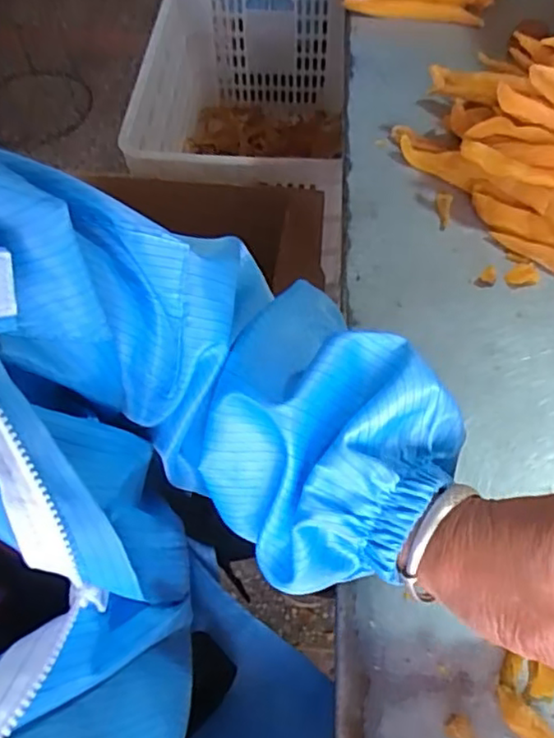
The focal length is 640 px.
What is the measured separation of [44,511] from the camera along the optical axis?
0.247 m

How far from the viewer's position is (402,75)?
72.4 centimetres

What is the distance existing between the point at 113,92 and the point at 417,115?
154.6cm

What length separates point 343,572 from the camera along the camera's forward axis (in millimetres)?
350

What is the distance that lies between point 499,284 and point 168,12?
0.947m

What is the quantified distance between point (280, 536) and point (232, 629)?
0.171m

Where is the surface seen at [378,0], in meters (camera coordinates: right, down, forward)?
(0.121, -0.439, 0.761)

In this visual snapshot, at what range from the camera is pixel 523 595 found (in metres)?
0.261

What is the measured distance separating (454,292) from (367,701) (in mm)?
322

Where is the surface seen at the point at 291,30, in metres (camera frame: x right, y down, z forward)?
(0.028, -0.656, 1.240)

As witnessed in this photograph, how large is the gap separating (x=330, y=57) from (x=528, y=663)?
1202 mm

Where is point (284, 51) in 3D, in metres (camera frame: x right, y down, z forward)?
(0.016, -0.634, 1.276)

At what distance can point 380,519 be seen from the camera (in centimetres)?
30.1

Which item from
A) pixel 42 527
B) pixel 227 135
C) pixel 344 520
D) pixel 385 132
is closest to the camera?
pixel 42 527

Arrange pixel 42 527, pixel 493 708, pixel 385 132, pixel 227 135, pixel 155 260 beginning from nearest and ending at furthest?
pixel 42 527 → pixel 155 260 → pixel 493 708 → pixel 385 132 → pixel 227 135

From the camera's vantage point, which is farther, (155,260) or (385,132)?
(385,132)

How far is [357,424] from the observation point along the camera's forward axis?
0.303m

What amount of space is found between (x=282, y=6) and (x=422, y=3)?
532mm

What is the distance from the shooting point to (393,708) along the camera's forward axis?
0.371m

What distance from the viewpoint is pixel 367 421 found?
0.305m

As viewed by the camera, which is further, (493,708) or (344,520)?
(493,708)

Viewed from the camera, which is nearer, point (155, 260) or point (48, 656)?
point (48, 656)

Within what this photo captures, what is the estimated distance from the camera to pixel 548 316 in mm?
523
